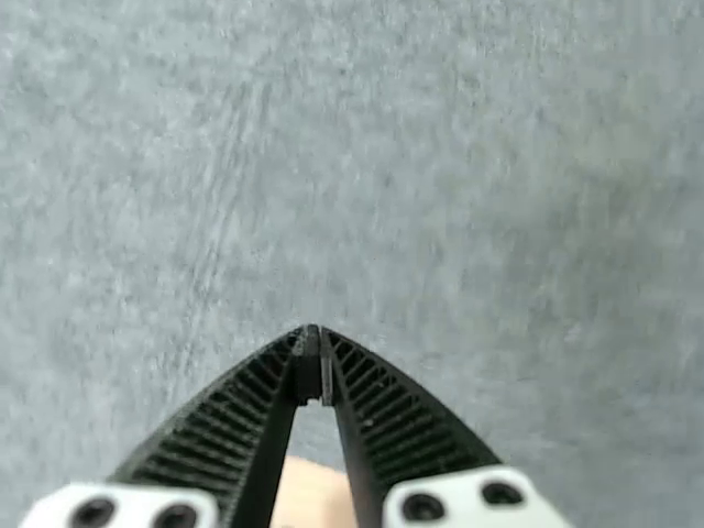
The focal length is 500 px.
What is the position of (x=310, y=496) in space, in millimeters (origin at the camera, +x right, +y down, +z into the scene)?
(-15, 130, 274)

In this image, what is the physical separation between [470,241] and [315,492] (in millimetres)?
162

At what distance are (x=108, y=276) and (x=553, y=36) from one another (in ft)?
0.947

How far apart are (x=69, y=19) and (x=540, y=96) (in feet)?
0.919

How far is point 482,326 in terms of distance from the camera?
275mm

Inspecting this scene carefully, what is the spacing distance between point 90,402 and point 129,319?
5.0 centimetres

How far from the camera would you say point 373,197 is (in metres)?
0.286

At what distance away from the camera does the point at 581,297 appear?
274mm

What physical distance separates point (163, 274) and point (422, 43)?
0.201 meters

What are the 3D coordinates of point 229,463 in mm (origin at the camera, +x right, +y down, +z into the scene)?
(-18, 34, 83)

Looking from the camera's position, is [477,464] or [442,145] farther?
[442,145]

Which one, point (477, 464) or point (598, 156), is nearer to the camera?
point (477, 464)

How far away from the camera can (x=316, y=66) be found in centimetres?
29.4

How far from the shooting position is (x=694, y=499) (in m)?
0.261

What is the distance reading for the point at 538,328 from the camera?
273 millimetres

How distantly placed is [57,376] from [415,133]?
24.6 cm

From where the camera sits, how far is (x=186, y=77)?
0.295 meters

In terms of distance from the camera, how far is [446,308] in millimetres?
277

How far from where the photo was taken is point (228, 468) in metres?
0.083

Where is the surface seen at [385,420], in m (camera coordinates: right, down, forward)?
(0.009, 0.030, 0.092)

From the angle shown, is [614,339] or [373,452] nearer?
[373,452]
